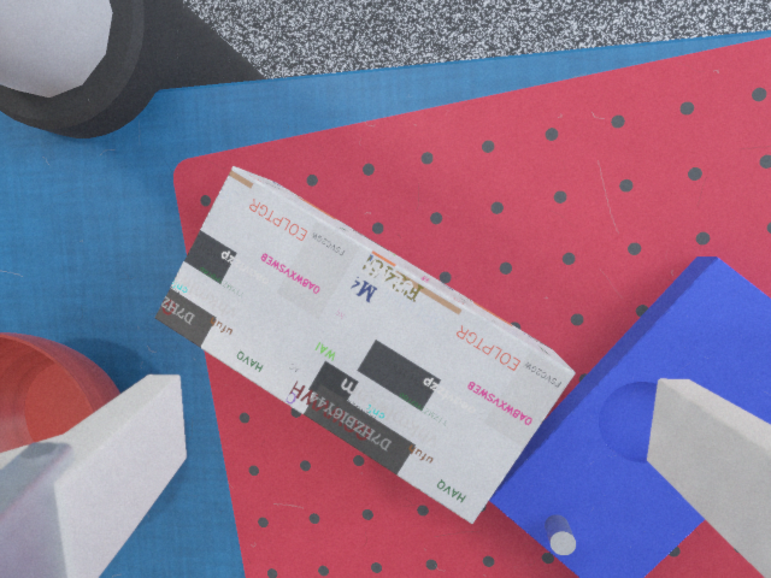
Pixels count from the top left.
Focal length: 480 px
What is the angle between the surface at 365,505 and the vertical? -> approx. 90 degrees
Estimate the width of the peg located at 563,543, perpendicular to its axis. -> approx. 1 cm
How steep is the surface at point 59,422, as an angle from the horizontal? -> approx. 0 degrees
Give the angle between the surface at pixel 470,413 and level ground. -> approx. 0 degrees
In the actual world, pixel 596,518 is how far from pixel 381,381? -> approx. 11 cm
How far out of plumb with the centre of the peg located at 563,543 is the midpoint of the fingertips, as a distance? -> approx. 9 cm
